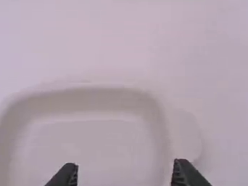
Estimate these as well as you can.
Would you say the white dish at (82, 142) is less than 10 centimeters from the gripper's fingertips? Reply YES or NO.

NO

